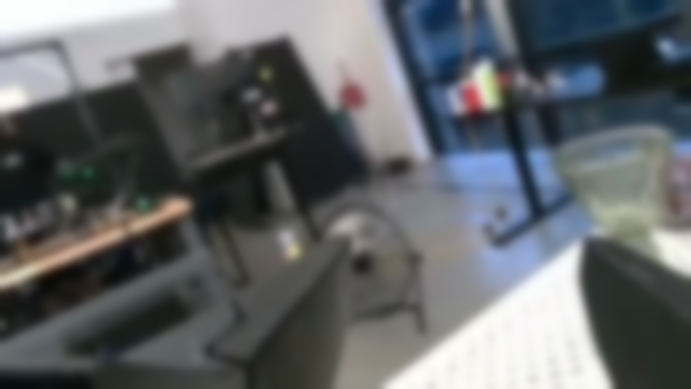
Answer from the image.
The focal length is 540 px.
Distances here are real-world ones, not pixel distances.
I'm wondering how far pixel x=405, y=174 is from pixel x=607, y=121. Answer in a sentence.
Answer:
The real-world distance between pixel x=607, y=121 and pixel x=405, y=174 is approximately 241 centimetres.
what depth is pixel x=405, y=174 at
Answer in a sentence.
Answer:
In this image, the depth of pixel x=405, y=174 is roughly 527 centimetres.
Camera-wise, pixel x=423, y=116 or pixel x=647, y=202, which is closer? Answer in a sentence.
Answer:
Of the two, pixel x=423, y=116 and pixel x=647, y=202, the one nearest the camera is pixel x=647, y=202.
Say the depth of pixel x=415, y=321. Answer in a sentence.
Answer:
The z-distance from the camera to pixel x=415, y=321 is 263 centimetres.
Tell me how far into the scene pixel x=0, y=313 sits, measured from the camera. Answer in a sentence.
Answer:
Seen from the camera, pixel x=0, y=313 lies at a depth of 281 centimetres.
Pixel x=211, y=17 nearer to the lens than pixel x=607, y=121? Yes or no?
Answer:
no
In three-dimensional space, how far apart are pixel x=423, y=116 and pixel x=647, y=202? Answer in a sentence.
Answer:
The real-world distance between pixel x=423, y=116 and pixel x=647, y=202 is approximately 488 centimetres.
